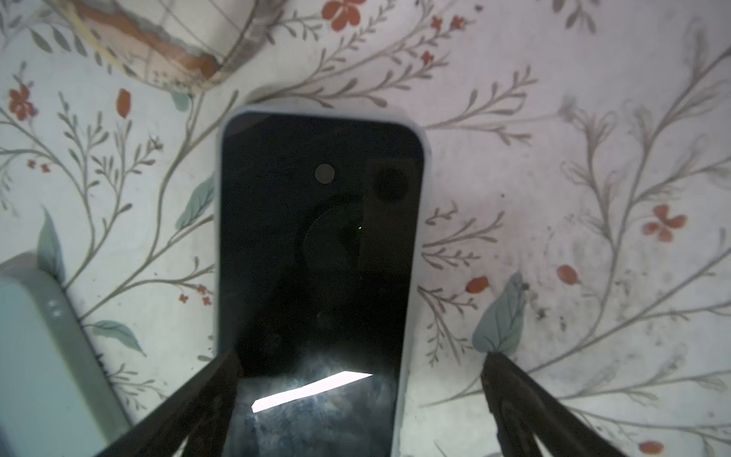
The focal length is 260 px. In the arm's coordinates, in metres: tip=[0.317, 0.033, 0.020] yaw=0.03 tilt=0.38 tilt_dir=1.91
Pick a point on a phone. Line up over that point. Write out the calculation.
Phone: at (321, 176)
Where the gripper would land: (365, 361)
Error right in the picture: about -0.016 m
Error up in the picture: about 0.067 m
Picture right, in the arm's axes = (cos(yaw), sin(yaw)) = (cos(0.03), sin(0.03)) = (1.000, 0.030)
Picture up, in the arm's axes = (-sin(yaw), cos(yaw)) = (-0.030, 1.000)
Move = error right * picture right + error up * picture up = -0.016 * (1.000, 0.030) + 0.067 * (-0.030, 1.000) = (-0.018, 0.067) m
Goal = tip + move = (0.317, 0.033) + (-0.018, 0.067) = (0.299, 0.100) m
Distance to move = sqrt((-0.018)^2 + 0.067^2) = 0.069 m
Already lined up (within 0.02 m)? 0.069 >= 0.02, so no
